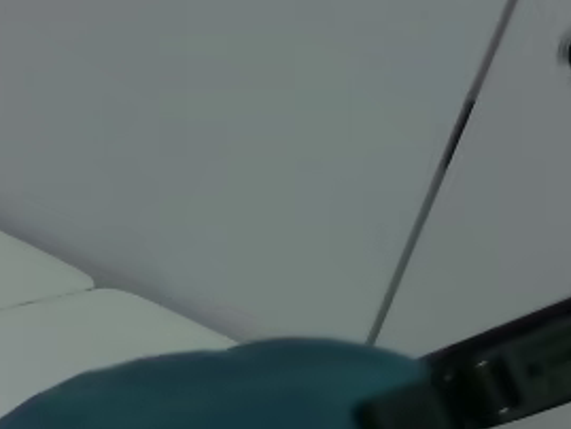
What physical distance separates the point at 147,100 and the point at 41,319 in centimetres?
20.2

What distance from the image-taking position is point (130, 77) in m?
0.896

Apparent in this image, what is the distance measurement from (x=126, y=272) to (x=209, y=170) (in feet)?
0.313

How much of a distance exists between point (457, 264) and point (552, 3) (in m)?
0.169

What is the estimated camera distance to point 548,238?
824mm

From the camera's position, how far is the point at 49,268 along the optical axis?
0.870 m

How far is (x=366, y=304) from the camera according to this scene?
860 millimetres

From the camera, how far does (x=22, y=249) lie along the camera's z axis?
89.2 centimetres

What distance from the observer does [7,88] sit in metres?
0.925

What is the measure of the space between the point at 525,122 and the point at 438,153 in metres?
0.056

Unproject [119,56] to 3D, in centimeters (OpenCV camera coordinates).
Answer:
(-11.5, -11.0, 89.7)

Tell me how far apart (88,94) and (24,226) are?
0.355 ft

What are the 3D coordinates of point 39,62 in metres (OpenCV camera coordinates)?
(-0.175, -0.109, 0.916)

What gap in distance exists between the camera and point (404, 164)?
2.777 ft

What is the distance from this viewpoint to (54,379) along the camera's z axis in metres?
0.671

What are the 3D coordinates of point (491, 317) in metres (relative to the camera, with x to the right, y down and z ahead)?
(0.129, 0.066, 0.837)

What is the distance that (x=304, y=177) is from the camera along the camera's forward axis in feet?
2.838

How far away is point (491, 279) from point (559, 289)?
0.041m
